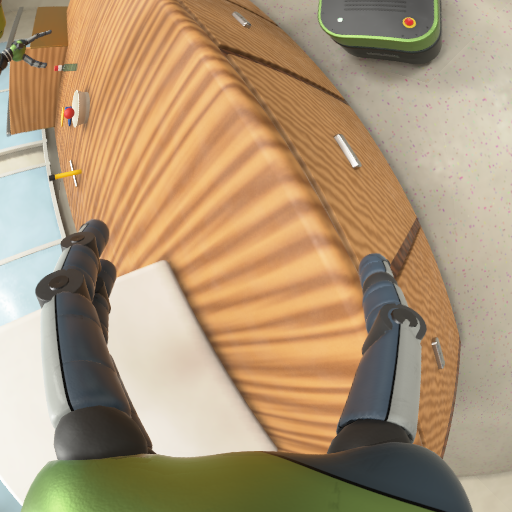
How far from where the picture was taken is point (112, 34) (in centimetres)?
46.2

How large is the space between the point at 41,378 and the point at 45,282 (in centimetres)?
41.9

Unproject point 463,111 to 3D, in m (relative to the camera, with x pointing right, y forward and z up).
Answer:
(0.832, 0.665, 0.579)

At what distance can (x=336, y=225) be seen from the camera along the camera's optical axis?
39.9 cm

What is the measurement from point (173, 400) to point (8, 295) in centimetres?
181.0

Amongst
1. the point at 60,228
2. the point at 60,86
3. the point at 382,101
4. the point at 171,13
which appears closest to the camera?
the point at 171,13

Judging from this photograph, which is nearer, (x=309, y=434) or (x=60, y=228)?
(x=309, y=434)

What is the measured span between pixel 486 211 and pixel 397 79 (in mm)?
670

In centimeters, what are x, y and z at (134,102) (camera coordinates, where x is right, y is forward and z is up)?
(-27.4, 45.8, 34.6)

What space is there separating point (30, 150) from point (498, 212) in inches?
134.87

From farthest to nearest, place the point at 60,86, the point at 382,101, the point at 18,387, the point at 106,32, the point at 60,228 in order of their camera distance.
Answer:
1. the point at 60,228
2. the point at 60,86
3. the point at 382,101
4. the point at 106,32
5. the point at 18,387

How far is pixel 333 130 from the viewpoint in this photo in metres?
0.583

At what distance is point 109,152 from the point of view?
0.620m

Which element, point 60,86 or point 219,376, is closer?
point 219,376

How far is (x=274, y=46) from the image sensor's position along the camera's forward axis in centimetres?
64.9

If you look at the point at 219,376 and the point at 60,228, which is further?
the point at 60,228

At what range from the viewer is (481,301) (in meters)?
0.828

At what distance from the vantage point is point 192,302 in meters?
0.523

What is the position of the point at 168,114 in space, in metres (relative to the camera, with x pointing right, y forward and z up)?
(-0.157, 0.390, 0.253)

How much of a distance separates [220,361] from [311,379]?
0.231m

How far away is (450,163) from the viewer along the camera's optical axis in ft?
2.575

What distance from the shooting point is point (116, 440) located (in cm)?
3.0

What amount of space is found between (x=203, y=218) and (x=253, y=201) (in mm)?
116
